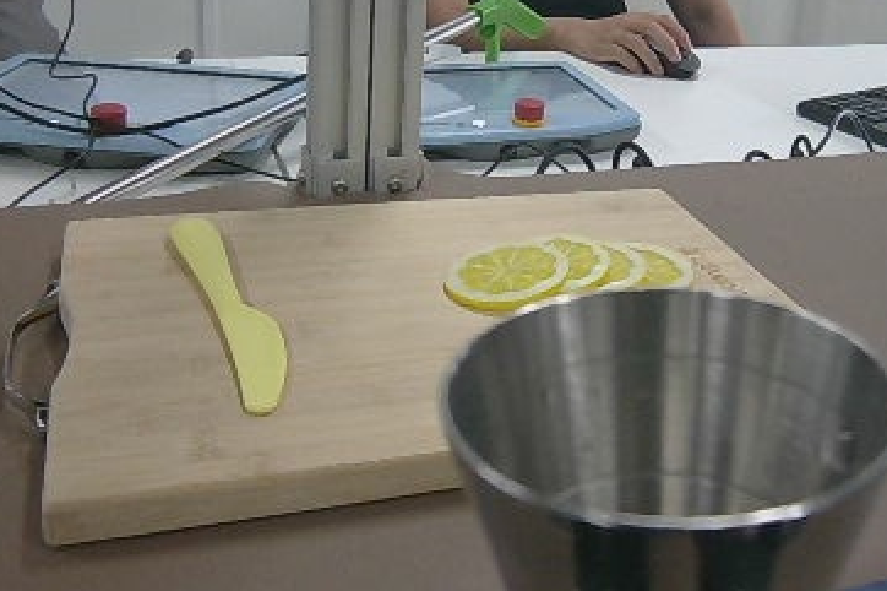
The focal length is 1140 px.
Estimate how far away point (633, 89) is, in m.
1.339
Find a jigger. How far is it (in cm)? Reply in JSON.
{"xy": [677, 457], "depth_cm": 15.0}
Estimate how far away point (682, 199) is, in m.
0.718
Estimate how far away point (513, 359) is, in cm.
14.1
